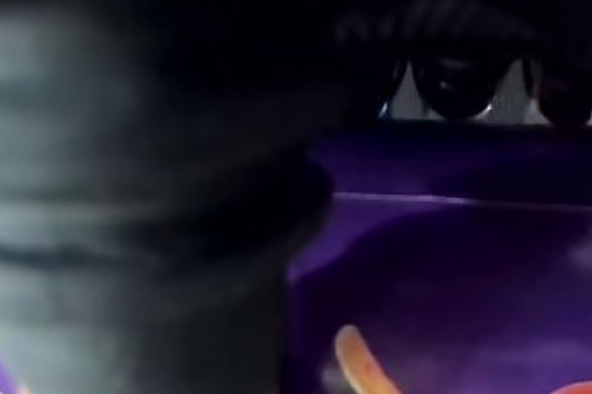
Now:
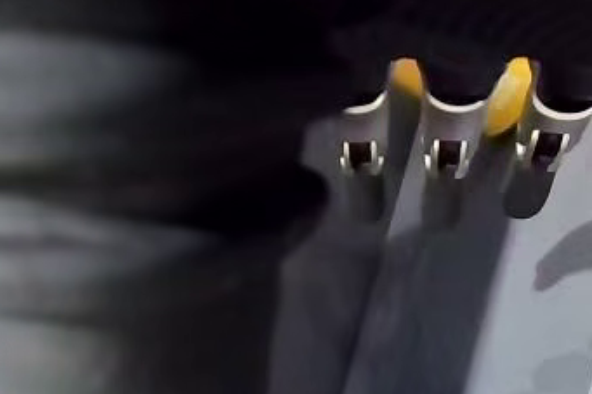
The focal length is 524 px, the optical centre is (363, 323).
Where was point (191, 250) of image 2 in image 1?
on the gripper
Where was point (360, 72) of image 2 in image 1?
on the gripper
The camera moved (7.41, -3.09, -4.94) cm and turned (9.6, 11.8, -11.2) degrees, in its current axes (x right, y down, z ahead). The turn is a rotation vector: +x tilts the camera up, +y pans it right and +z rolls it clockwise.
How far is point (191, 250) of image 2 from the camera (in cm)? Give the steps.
Same point in image 1: it moves with the camera, so can't triangulate
Estimated depth ≈ 5.2 cm
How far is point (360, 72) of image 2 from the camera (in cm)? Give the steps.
Same point in image 1: it moves with the camera, so can't triangulate
Estimated depth ≈ 6.5 cm
